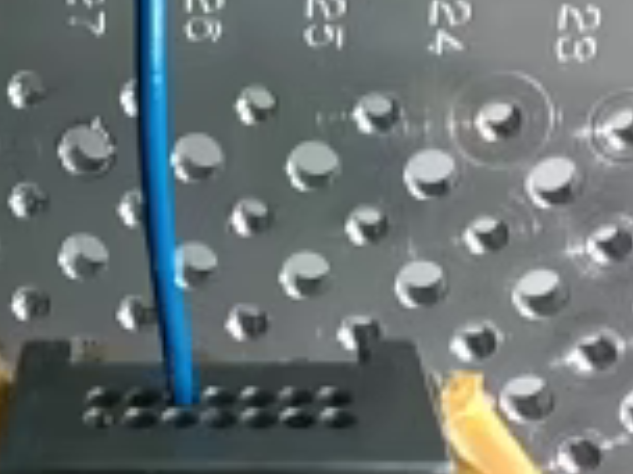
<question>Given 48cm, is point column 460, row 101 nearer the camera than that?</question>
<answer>Yep.</answer>
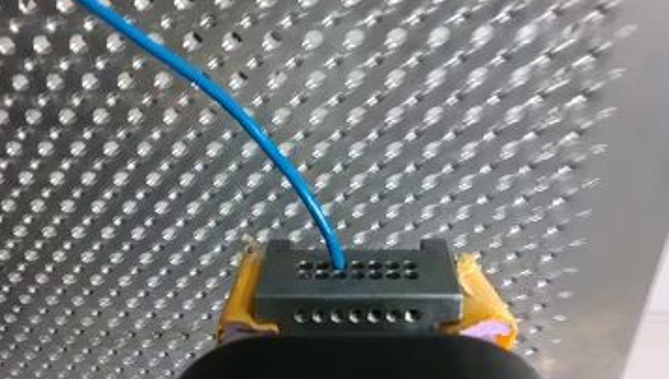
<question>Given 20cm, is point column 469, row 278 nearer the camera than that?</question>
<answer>Yep.</answer>
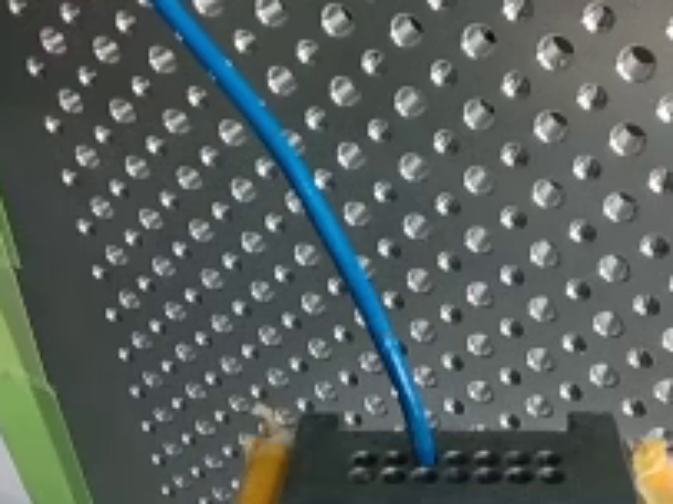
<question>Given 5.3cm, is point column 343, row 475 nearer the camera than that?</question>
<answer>Nope.</answer>
